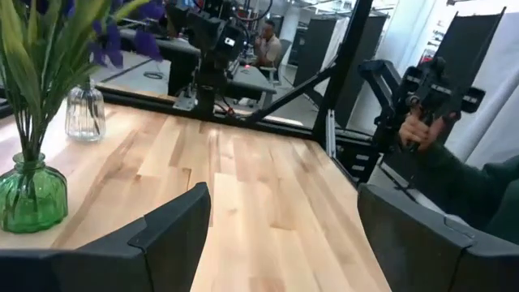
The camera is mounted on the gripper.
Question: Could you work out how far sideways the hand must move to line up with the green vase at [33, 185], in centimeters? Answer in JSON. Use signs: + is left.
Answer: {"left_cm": 26.5}

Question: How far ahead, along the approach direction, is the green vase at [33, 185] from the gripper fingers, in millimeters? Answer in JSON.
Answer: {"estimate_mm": 161}

